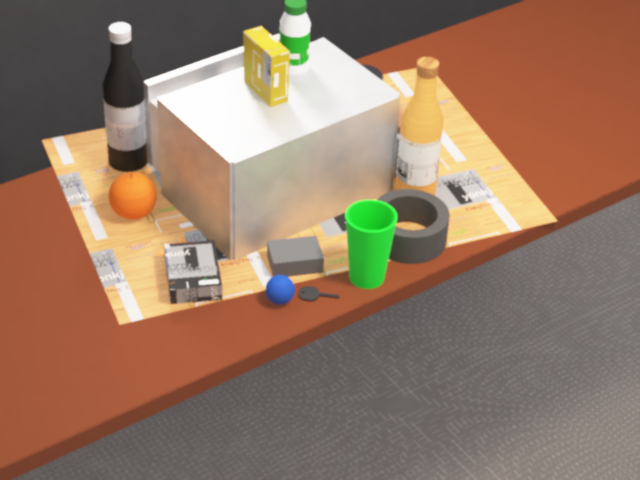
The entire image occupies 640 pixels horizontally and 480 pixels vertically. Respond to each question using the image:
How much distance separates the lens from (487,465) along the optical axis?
113.73 inches

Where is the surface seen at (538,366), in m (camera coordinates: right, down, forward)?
(0.483, 0.280, 3.117)

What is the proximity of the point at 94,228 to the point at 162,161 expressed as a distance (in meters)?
0.14

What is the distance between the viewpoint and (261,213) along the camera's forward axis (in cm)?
193.9

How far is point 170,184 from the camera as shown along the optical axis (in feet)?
6.66

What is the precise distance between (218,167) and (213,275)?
145 mm

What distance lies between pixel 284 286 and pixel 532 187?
18.22 inches

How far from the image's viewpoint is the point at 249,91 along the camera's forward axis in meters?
1.98

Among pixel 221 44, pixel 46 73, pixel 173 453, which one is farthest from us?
pixel 173 453

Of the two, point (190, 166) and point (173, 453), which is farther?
point (173, 453)

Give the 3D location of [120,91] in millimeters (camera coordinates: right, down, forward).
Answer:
(-286, -213, 2017)

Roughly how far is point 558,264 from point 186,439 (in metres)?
1.04

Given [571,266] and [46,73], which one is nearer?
[46,73]

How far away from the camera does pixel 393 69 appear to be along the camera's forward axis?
2.35 metres

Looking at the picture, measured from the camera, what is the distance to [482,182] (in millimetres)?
2119

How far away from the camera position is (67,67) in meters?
2.38

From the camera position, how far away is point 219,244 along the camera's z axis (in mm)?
1969

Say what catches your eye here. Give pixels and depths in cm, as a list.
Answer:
- box (193,272): 189.5 cm
- key (313,294): 190.6 cm
